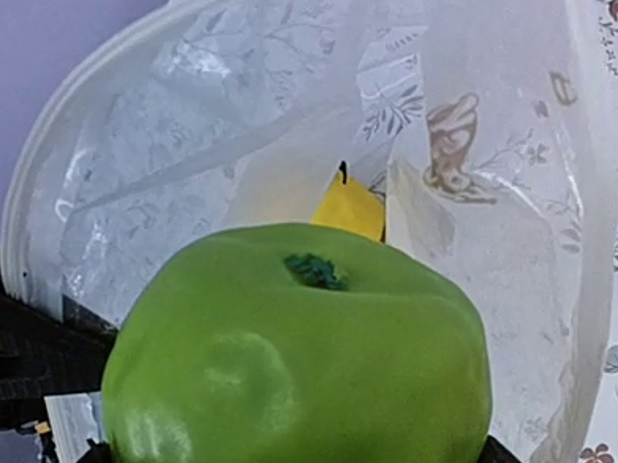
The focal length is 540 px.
Measured from the camera, the spot at (255, 351) is eight centimetres away.
Comparing the spot at (82, 8) and the spot at (519, 327), the more distant object is the spot at (82, 8).
From the viewpoint of this photo, the spot at (248, 436) is seven centimetres away.
Compared with the spot at (612, 52), the spot at (10, 413) is farther from the lens by twenty-one centimetres.
Measured from the camera, the spot at (544, 395) is twenty-five centimetres away.
